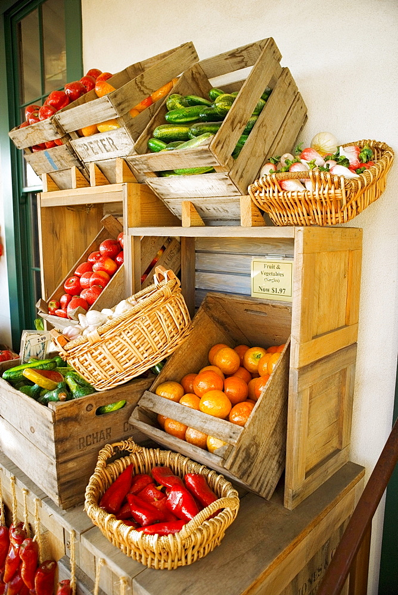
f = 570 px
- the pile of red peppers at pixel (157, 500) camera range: 1.39 meters.
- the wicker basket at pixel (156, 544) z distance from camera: 1.20 meters.
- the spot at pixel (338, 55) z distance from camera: 1.58 meters.
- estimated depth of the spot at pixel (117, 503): 1.39 meters.
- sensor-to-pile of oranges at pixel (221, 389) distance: 1.56 meters.
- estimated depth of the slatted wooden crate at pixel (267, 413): 1.39 meters.
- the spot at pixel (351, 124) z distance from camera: 1.58 meters.
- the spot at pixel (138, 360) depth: 1.52 meters.
